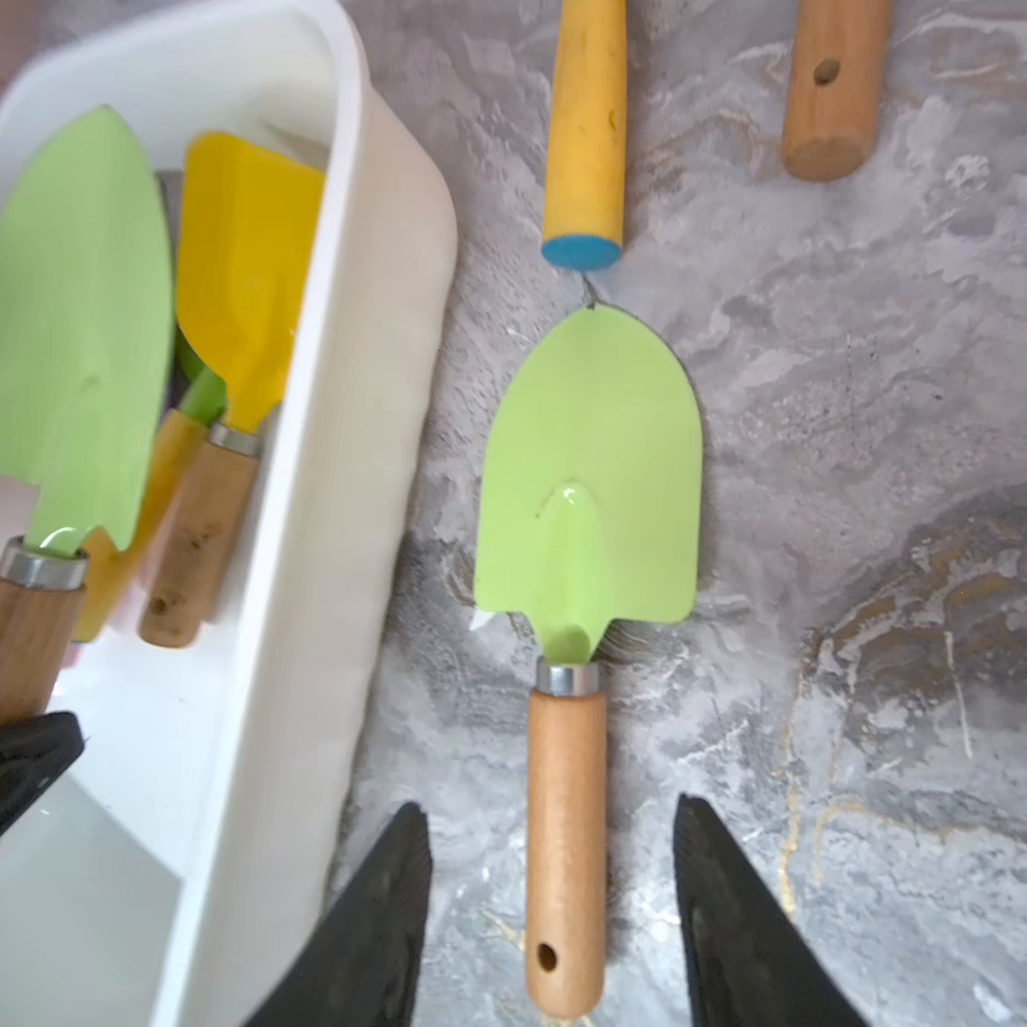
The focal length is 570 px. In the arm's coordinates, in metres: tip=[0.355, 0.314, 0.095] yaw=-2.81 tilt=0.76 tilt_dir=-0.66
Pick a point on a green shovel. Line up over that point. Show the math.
Green shovel: pixel (589, 504)
Where the gripper would land: (691, 735)
Gap right in the picture ≈ -0.025 m
Gap up in the picture ≈ 0.063 m
Picture right, in the arm's axes = (cos(yaw), sin(yaw)) = (cos(-2.81), sin(-2.81)) = (-0.946, -0.326)
Picture up, in the arm's axes = (-sin(yaw), cos(yaw)) = (0.326, -0.946)
Move = gap right × picture right + gap up × picture up = -0.025 × (-0.946, -0.326) + 0.063 × (0.326, -0.946) = (0.044, -0.051) m
Goal = tip + move = (0.355, 0.314) + (0.044, -0.051) = (0.399, 0.263) m
Distance to move = √(0.044² + (-0.051)²) = 0.067 m
Already lined up (within 0.02 m)? 0.067 ≥ 0.02, so no
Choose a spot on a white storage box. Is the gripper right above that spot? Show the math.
White storage box: pixel (144, 904)
Where the gripper would land: (691, 735)
Gap right in the picture ≈ -0.241 m
Gap up in the picture ≈ -0.087 m
Picture right, in the arm's axes = (cos(yaw), sin(yaw)) = (cos(-2.81), sin(-2.81)) = (-0.946, -0.326)
Picture up, in the arm's axes = (-sin(yaw), cos(yaw)) = (0.326, -0.946)
Move = gap right × picture right + gap up × picture up = -0.241 × (-0.946, -0.326) + (-0.087) × (0.326, -0.946) = (0.200, 0.161) m
Goal = tip + move = (0.355, 0.314) + (0.200, 0.161) = (0.555, 0.475) m
Distance to move = √(0.200² + 0.161²) = 0.257 m
Lined up (within 0.02 m)? 0.257 ≥ 0.02, so no
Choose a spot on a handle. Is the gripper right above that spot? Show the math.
Handle: pixel (840, 44)
Where the gripper would land: (691, 735)
Gap right in the picture ≈ 0.050 m
Gap up in the picture ≈ 0.163 m
Picture right, in the arm's axes = (cos(yaw), sin(yaw)) = (cos(-2.81), sin(-2.81)) = (-0.946, -0.326)
Picture up, in the arm's axes = (-sin(yaw), cos(yaw)) = (0.326, -0.946)
Move = gap right × picture right + gap up × picture up = 0.050 × (-0.946, -0.326) + 0.163 × (0.326, -0.946) = (0.006, -0.170) m
Goal = tip + move = (0.355, 0.314) + (0.006, -0.170) = (0.361, 0.144) m
Distance to move = √(0.006² + (-0.170)²) = 0.170 m
Lined up (within 0.02 m)? 0.170 ≥ 0.02, so no
